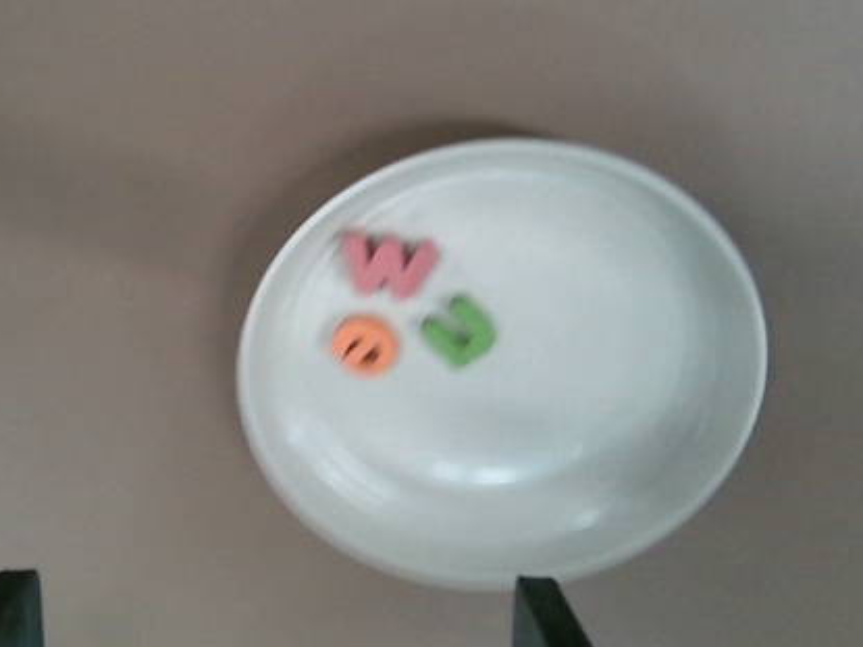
<question>Measure the width of the beige plate from the image.</question>
<answer>It measures about 19.7 cm.</answer>
